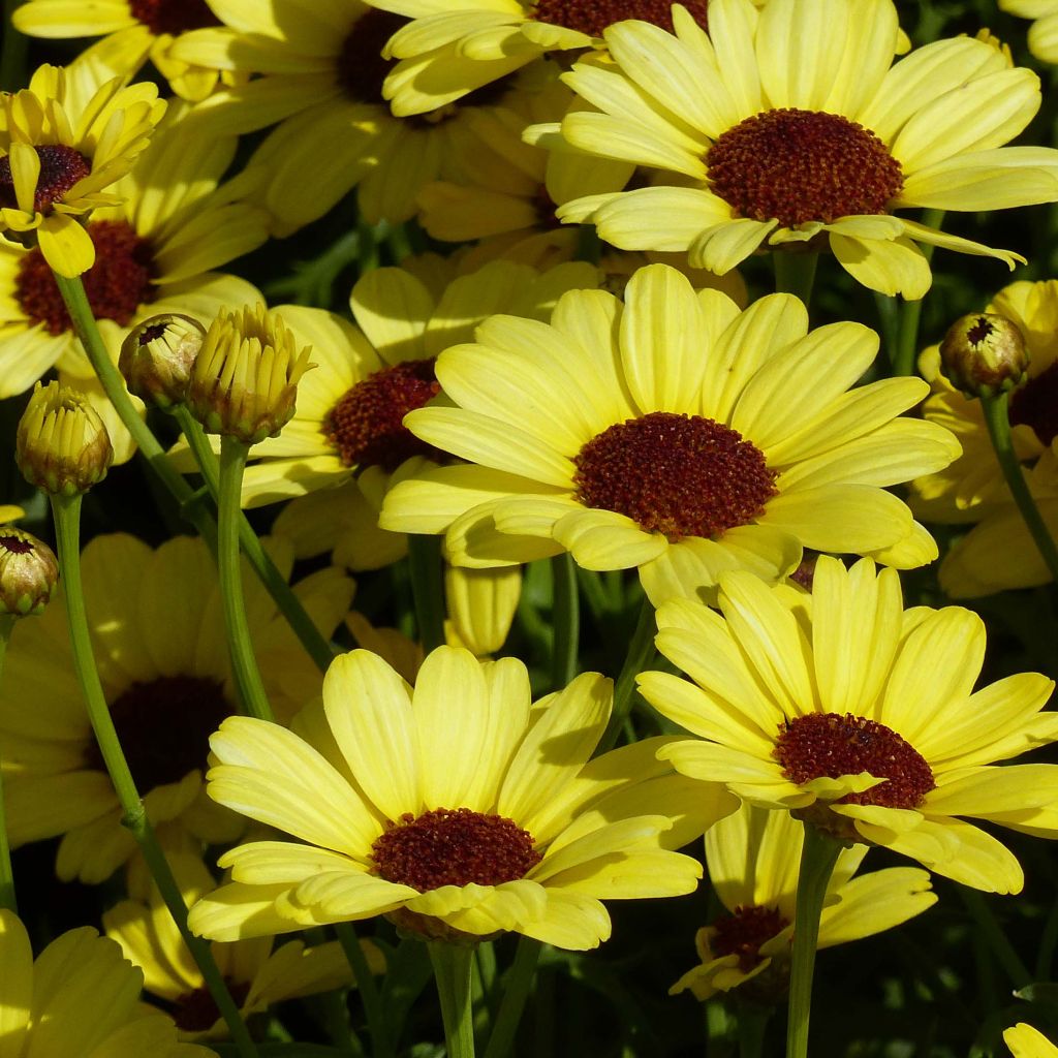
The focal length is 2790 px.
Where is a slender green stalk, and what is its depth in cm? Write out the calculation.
Position in the image: (176, 478)
Edges: (55, 278), (324, 668)
Size in pixels = √((324 - 55)² + (668 - 278)²) = 474 px
Physical size ≈ 4.8 cm
Depth = focal length × physical size / size in pixels = 2790 × 4.8 / 474 = 28.3 cm
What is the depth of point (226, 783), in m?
0.244
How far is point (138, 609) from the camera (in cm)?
33.8
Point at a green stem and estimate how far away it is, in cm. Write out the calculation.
Position in the image: (234, 581)
Edges: (223, 437), (251, 714)
Size in pixels = √((251 - 223)² + (714 - 437)²) = 278 px
Physical size ≈ 2.6 cm
Depth = focal length × physical size / size in pixels = 2790 × 2.6 / 278 = 26.1 cm
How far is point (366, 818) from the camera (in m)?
0.259
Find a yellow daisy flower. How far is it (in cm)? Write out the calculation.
Position in the image: (667, 438)
Edges: (405, 422), (956, 442)
Size in pixels = √((956 - 405)² + (442 - 422)²) = 551 px
Physical size ≈ 5.6 cm
Depth = focal length × physical size / size in pixels = 2790 × 5.6 / 551 = 28.4 cm
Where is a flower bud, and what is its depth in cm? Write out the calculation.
Position in the image: (247, 376)
Edges: (231, 436), (262, 305)
Size in pixels = √((262 - 231)² + (436 - 305)²) = 135 px
Physical size ≈ 1.3 cm
Depth = focal length × physical size / size in pixels = 2790 × 1.3 / 135 = 26.9 cm
